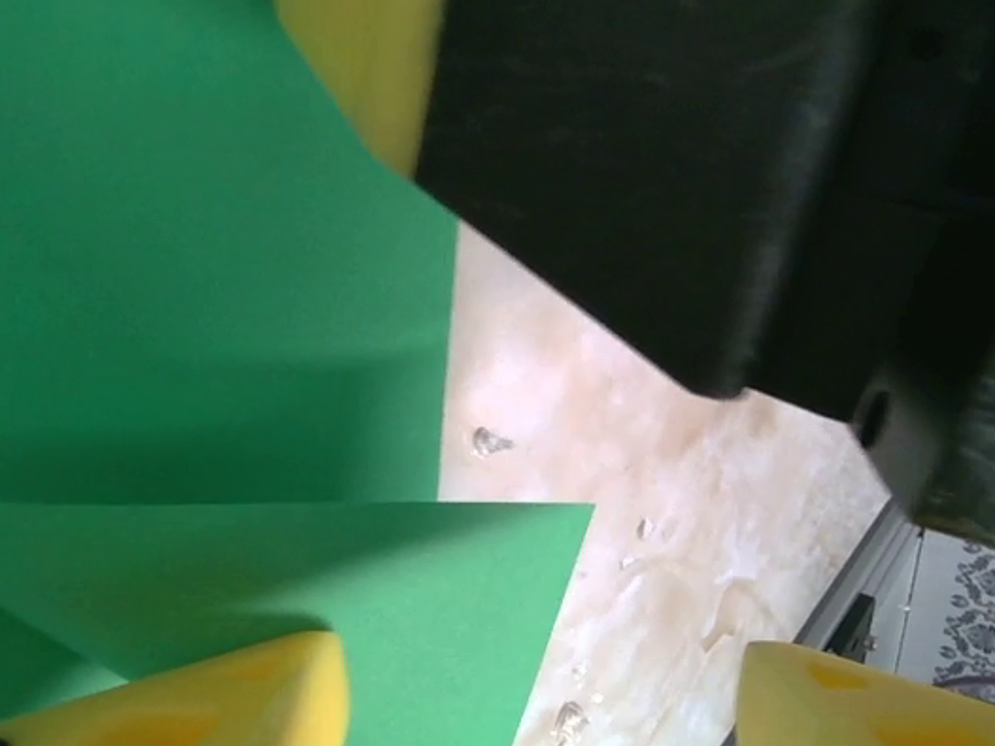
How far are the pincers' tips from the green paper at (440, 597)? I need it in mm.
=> Around 22 millimetres, I'd say.
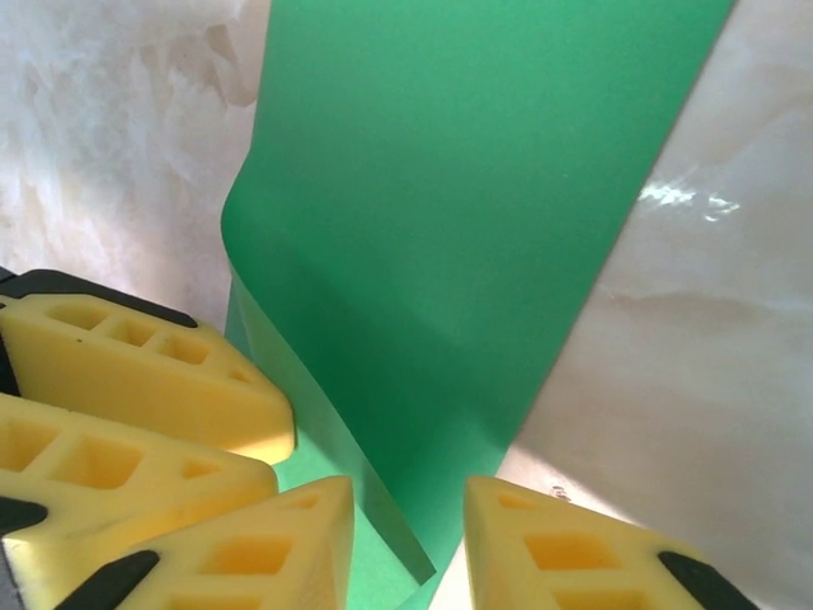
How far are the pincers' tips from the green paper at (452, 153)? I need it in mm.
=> Around 67 millimetres, I'd say.
